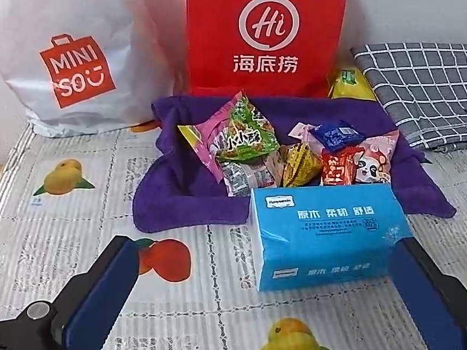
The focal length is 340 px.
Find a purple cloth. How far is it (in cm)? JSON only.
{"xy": [178, 193], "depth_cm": 35.4}
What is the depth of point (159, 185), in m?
0.349
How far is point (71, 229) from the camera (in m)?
0.328
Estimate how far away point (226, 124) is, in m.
0.413
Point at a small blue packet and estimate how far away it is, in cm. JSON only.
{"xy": [339, 134], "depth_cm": 41.6}
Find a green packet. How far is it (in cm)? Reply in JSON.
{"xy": [247, 137], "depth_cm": 37.2}
